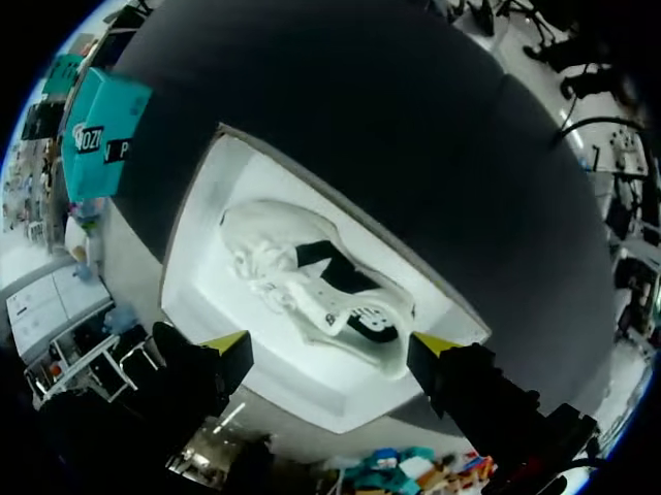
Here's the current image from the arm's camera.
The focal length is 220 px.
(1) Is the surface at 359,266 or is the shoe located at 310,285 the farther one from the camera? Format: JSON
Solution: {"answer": "surface at 359,266"}
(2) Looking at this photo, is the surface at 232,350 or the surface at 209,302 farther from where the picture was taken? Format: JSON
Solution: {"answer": "surface at 209,302"}
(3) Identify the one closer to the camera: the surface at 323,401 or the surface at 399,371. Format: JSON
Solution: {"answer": "surface at 399,371"}
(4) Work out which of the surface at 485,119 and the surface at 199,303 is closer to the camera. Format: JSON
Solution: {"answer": "surface at 485,119"}
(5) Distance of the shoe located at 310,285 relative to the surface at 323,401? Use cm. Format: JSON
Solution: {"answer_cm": 26.1}
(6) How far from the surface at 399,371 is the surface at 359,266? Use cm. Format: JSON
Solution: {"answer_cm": 14.4}
